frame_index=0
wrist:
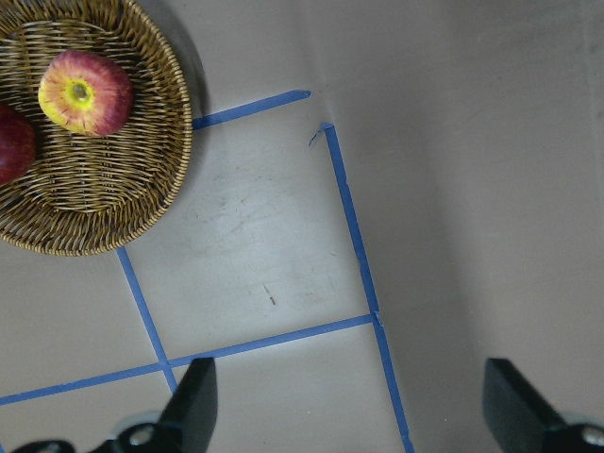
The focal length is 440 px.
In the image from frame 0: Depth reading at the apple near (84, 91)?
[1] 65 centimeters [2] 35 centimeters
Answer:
2
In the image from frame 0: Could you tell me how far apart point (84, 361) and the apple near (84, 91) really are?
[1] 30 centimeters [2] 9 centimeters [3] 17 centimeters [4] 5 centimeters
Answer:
1
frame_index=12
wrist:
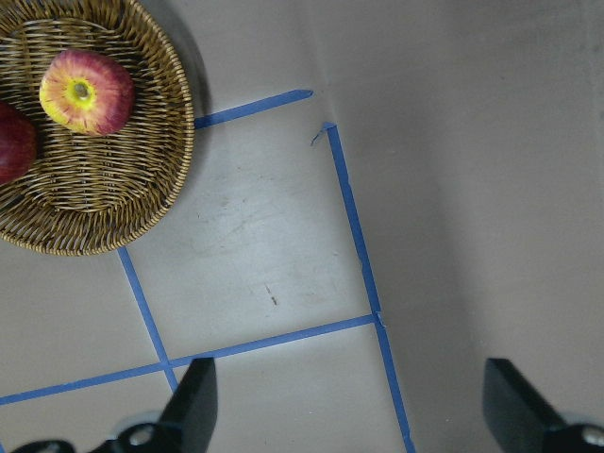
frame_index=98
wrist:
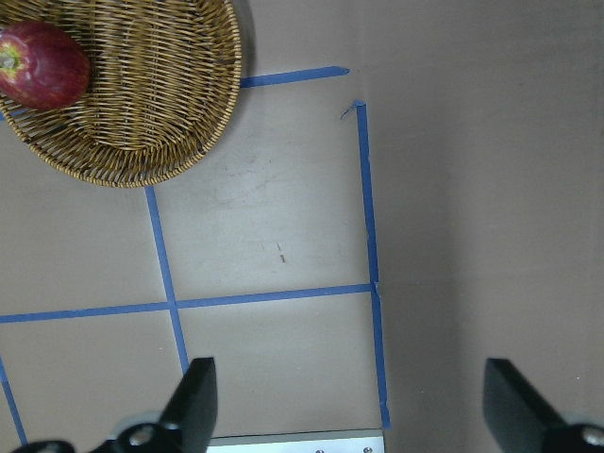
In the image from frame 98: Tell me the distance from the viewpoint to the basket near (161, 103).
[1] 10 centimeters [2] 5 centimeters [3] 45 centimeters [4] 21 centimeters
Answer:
3
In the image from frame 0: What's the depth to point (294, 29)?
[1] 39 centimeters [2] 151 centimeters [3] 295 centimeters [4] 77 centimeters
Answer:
1
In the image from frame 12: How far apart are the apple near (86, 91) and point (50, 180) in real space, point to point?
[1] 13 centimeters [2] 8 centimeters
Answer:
1
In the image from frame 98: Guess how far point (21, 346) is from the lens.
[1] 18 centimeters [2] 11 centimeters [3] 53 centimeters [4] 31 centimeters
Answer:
3
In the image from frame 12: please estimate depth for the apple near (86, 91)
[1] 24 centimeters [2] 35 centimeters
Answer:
2
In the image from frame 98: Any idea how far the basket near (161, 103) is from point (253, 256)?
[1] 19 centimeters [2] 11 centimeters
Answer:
1
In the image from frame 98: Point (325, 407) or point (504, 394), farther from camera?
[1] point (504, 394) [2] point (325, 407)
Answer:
2
